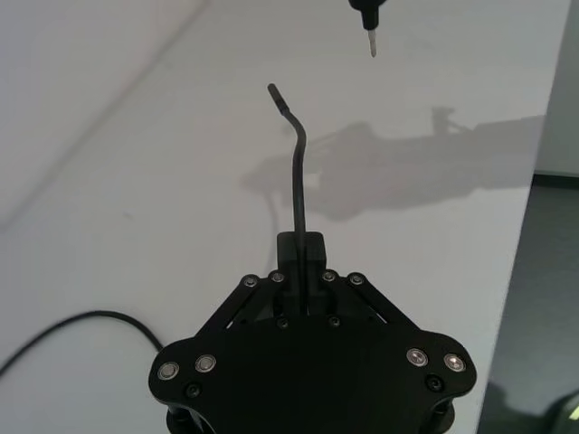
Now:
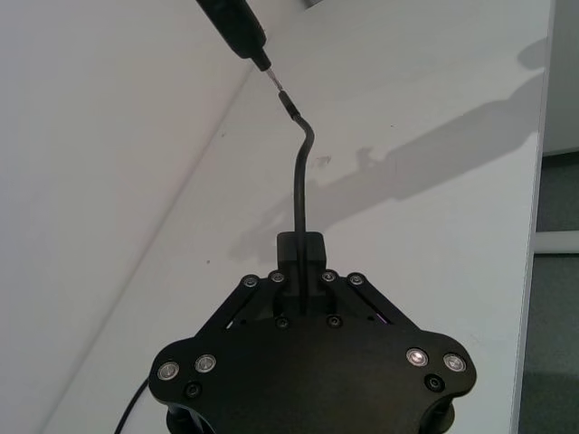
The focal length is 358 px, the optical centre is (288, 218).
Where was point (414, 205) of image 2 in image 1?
[387, 198]
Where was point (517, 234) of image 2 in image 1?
[491, 264]
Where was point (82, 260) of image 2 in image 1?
out of view
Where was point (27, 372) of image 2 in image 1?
out of view
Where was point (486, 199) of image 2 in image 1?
[465, 215]
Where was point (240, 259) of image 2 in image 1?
[161, 201]
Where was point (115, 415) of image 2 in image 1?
out of view
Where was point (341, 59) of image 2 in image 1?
out of view
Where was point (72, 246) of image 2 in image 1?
out of view
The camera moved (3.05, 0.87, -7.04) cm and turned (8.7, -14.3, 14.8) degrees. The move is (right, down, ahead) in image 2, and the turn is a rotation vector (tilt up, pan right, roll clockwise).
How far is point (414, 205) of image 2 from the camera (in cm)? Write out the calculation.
In image 1: (387, 198)
Lens distortion: small
Without the rotation = (387, 198) rotated by (-8.7, 14.3, -14.8) degrees = (489, 213)
Disparity in x = 489 - 414 = 75 px
Pixels from centre = 489 - 288 = 201 px
Depth = (focal length * move right - pixels from centre * move ahead) / disparity = (358 * 3.05 - 201 * (-7.04)) / 75 = (1091.9 - (-1415.04)) / 75 = 2506.94 / 75 = 33.4 cm
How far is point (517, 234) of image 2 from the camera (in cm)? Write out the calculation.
In image 1: (491, 264)
Lens distortion: small
Without the rotation = (491, 264) rotated by (-8.7, 14.3, -14.8) degrees = (653, 256)
Disparity in x = 653 - 517 = 136 px
Pixels from centre = 653 - 288 = 365 px
Depth = (focal length * move right - pixels from centre * move ahead) / disparity = (358 * 3.05 - 365 * (-7.04)) / 136 = (1091.9 - (-2569.6)) / 136 = 3661.5 / 136 = 26.9 cm
